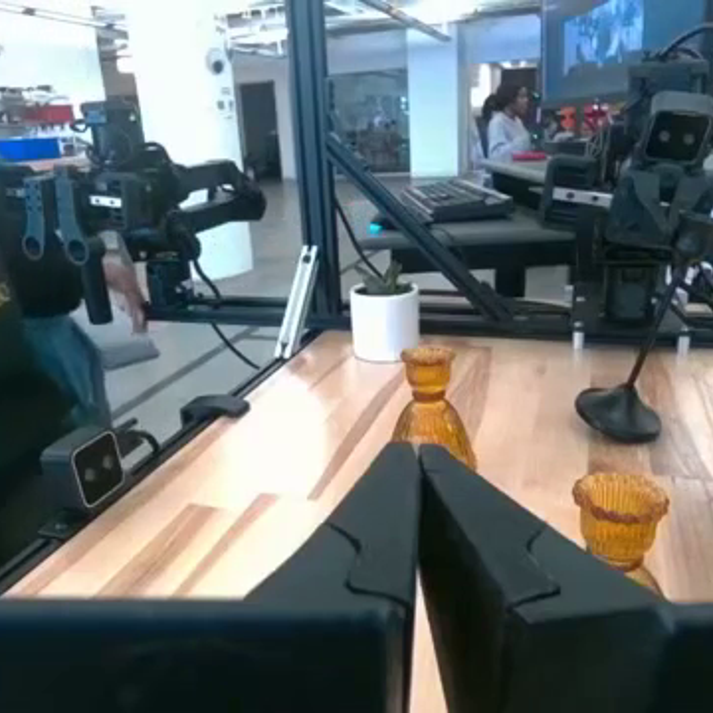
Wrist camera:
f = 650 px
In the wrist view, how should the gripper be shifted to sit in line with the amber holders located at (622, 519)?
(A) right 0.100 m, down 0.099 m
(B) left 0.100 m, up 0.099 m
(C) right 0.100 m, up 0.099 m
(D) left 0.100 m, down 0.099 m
A
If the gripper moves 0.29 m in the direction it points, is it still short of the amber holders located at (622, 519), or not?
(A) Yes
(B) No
B
